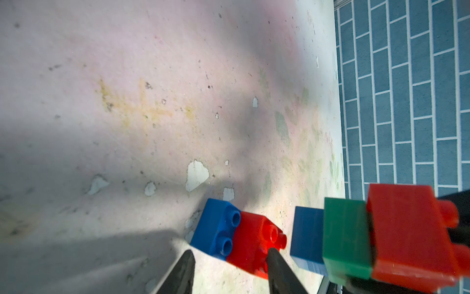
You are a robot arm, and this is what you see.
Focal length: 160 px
measured depth of the green brick located at (346, 243) (cm) = 8
measured depth of the red lego brick located at (258, 235) (cm) = 10
measured depth of the blue brick located at (219, 222) (cm) = 10
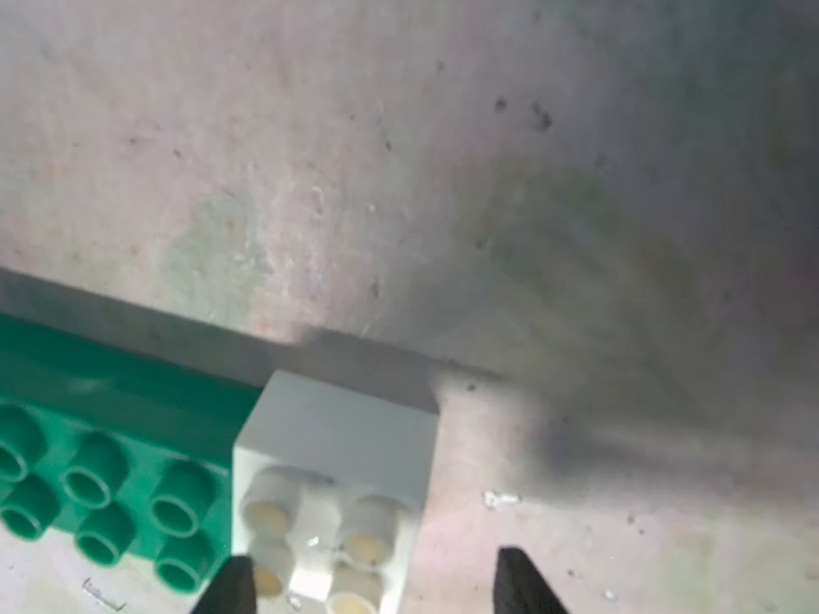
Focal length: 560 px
measured depth of the green brick (cm) = 10
